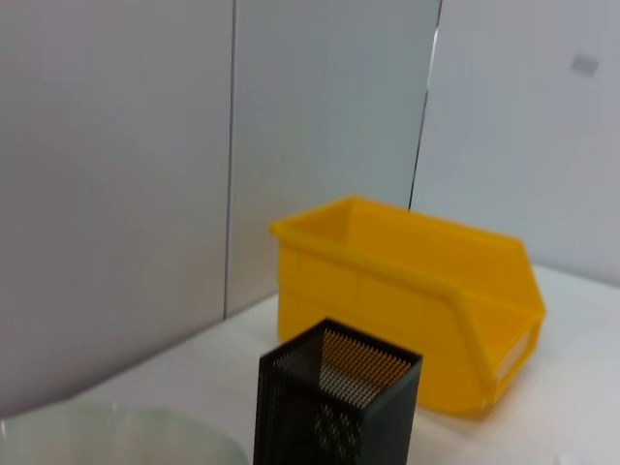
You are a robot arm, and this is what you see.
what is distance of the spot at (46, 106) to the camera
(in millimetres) About 396 mm.
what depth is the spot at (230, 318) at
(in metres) About 0.615 m.
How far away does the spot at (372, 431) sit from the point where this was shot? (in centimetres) About 31.6 cm.
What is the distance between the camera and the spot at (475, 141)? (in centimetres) About 84.6 cm.
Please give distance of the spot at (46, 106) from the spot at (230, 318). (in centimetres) About 29.5 cm.
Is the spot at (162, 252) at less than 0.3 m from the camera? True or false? False.
